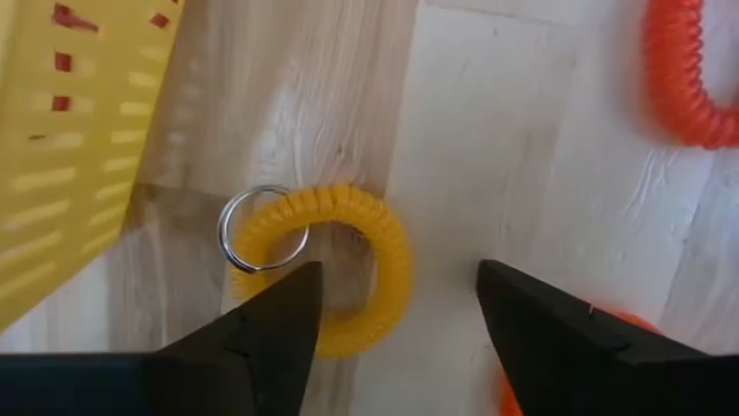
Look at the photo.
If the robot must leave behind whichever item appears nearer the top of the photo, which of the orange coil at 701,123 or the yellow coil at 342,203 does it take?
The yellow coil
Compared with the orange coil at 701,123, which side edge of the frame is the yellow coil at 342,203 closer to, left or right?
Left
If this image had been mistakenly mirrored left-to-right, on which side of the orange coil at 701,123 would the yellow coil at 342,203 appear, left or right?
Right
